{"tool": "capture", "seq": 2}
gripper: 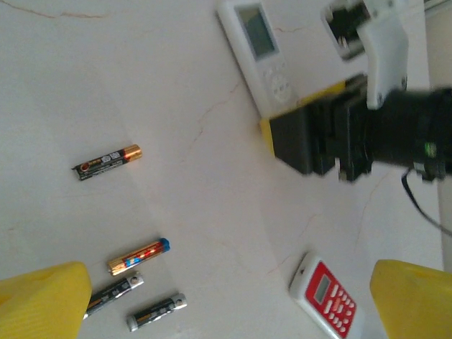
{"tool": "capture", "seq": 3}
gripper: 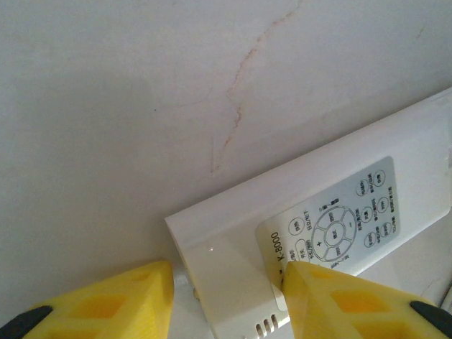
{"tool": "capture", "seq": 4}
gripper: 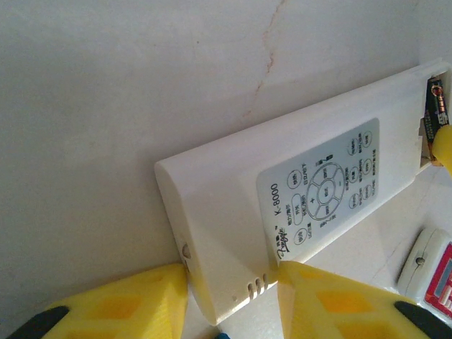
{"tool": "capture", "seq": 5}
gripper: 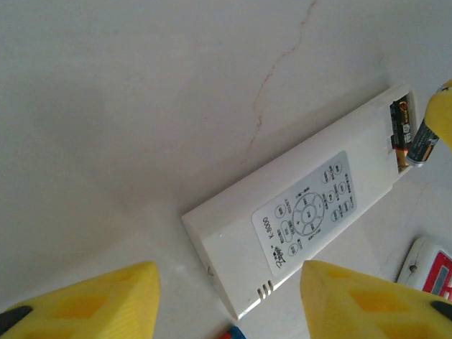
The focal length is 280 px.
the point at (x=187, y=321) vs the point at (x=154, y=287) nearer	The point at (x=154, y=287).
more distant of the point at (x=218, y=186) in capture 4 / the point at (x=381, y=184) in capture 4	The point at (x=381, y=184) in capture 4.
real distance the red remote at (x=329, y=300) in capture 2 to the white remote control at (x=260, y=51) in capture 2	0.264 metres.
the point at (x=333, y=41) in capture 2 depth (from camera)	0.194 metres.
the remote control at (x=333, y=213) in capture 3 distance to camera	0.095 metres.
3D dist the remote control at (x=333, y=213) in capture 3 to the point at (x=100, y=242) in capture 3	0.075 metres.
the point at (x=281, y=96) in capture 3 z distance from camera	0.099 metres.
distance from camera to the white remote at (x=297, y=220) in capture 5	0.126 metres.
